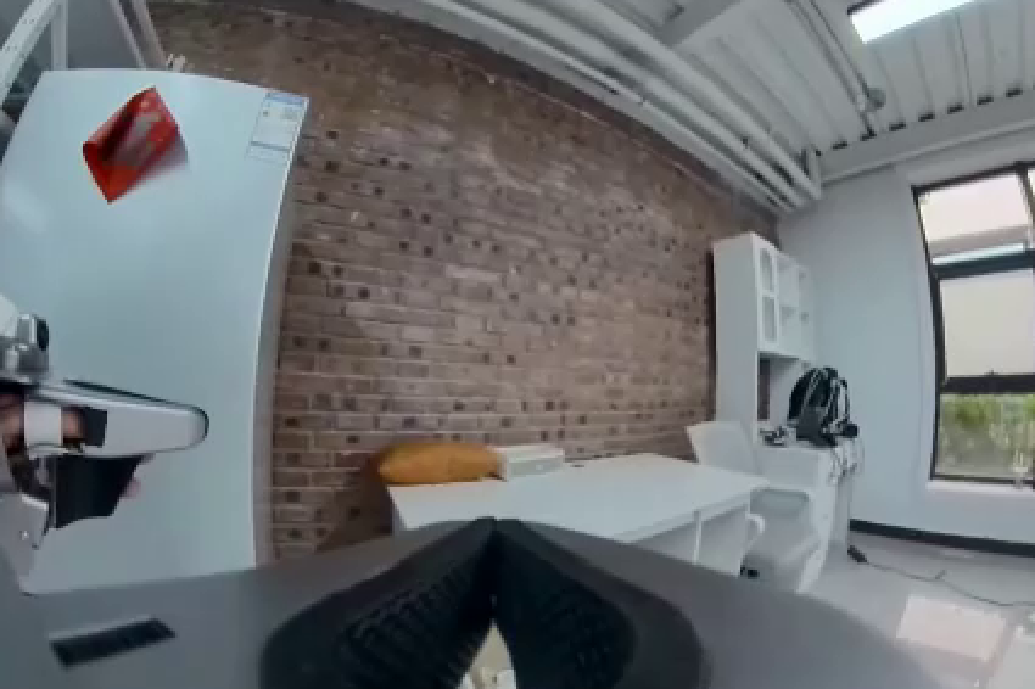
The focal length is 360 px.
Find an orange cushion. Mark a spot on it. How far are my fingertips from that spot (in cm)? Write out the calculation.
Where the fingertips would meet: pixel (479, 510), depth ≈ 10.7 cm
Orange cushion: pixel (407, 463), depth ≈ 98.2 cm
Forward = object depth − fingertip depth = 98.2 − 10.7 = 87.5 cm
Right of the fingertips ≈ -25.8 cm
Down from the fingertips ≈ 30.0 cm
Distance = √(forward² + right² + down²) = √(87.5² + (-25.8)² + 30.0²) = 96.0 cm
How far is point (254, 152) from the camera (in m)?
0.46
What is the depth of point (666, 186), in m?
1.89
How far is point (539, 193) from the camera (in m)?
1.46
